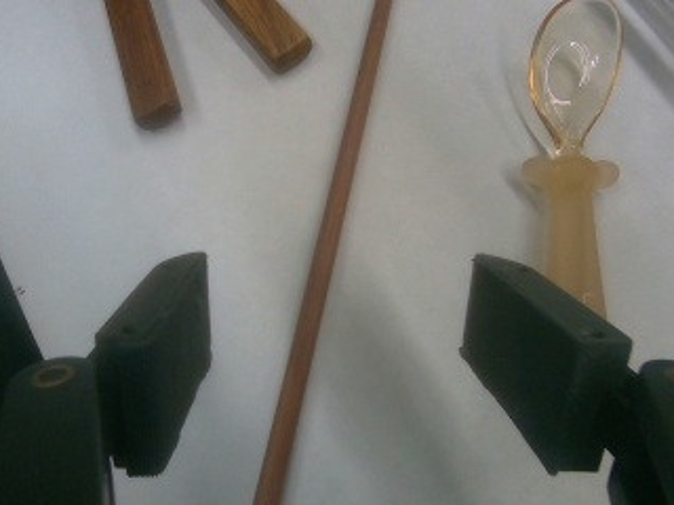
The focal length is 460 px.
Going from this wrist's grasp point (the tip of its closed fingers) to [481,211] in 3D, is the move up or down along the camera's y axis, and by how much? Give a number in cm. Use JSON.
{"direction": "up", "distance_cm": 2.0}

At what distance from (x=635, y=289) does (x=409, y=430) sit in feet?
0.27

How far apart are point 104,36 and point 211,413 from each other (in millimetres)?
137

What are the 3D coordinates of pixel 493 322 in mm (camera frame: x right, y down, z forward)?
(30, 14, 91)

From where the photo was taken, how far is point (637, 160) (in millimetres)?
157

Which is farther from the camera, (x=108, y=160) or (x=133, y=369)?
(x=108, y=160)

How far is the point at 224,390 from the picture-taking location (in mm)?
137

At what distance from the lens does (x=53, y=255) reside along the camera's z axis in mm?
141

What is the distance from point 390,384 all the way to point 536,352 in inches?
2.65

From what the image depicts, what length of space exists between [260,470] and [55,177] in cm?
11.6

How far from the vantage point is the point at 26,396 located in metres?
0.06

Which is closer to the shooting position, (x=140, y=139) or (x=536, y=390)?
(x=536, y=390)

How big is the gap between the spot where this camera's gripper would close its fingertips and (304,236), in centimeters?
3.7

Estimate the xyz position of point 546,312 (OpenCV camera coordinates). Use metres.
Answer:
(0.034, 0.010, 0.077)

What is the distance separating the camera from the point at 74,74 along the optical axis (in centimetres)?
15.4

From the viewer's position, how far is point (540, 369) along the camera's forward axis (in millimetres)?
78

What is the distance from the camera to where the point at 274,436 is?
134 mm

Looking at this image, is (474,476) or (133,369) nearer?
(133,369)

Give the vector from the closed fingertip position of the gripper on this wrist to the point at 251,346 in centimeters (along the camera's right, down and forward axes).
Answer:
(-2.5, 2.2, 2.7)

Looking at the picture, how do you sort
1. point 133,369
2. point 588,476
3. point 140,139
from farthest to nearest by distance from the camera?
1. point 140,139
2. point 588,476
3. point 133,369

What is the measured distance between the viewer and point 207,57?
15.7cm

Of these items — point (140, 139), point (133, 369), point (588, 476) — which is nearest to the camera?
point (133, 369)

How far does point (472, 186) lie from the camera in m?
0.15

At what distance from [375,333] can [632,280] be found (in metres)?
0.08

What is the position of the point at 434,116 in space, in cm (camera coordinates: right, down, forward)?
(3.2, -4.6, 15.7)

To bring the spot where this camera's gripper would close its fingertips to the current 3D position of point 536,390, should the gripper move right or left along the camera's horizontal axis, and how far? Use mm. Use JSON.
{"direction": "right", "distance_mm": 34}

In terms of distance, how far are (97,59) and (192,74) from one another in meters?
0.04
